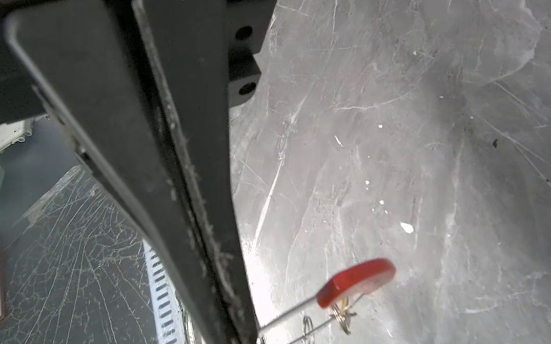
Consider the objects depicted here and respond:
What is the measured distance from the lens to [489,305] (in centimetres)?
33.6

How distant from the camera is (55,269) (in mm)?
508

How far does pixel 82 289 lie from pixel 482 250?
500 mm

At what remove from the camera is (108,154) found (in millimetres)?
66

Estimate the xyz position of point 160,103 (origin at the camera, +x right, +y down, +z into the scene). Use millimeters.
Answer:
(-25, -14, 74)

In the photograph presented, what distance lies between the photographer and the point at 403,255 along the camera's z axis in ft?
1.223

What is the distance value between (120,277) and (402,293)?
1.173ft

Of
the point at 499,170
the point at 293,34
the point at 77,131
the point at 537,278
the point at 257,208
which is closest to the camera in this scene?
the point at 77,131

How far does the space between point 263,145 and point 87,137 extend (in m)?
0.416

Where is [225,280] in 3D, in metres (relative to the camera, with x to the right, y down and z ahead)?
(-0.011, 0.022, 0.075)

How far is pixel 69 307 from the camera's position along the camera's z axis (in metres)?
0.474

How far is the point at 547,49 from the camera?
1.328 ft

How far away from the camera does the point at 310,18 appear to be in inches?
21.14

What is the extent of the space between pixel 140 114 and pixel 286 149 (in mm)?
398

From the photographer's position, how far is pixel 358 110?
45.1cm

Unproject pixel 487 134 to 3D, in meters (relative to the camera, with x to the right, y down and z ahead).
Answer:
(0.223, -0.038, 0.391)

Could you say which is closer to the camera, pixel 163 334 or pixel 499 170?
pixel 499 170

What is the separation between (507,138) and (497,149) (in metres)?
0.015

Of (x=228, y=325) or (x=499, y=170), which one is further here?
(x=499, y=170)

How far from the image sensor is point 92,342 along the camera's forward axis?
443 millimetres

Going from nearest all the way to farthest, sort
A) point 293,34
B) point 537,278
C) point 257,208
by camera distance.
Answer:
point 537,278, point 257,208, point 293,34

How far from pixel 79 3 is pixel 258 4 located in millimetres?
57

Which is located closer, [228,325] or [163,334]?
[228,325]
